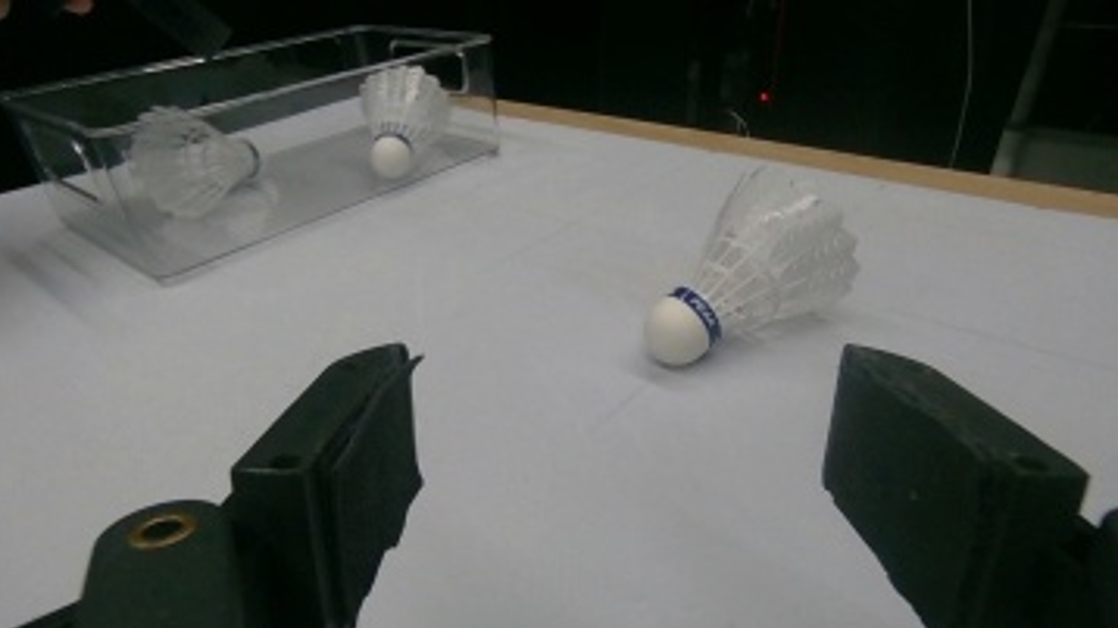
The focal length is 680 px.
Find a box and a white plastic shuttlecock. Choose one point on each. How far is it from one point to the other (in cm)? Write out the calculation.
Box: at (313, 182), depth ≈ 38.9 cm
White plastic shuttlecock: at (195, 164), depth ≈ 33.2 cm
Gap in the image plane ≈ 3.8 cm
Depth gap = 38.9 - 33.2 = 5.7 cm
Straight-line distance = √(gap in the image plane² + depth gap²) = √(3.8² + 5.7²) = 6.9 cm
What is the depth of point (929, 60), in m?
1.447
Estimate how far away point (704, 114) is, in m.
1.785
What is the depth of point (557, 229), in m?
0.369
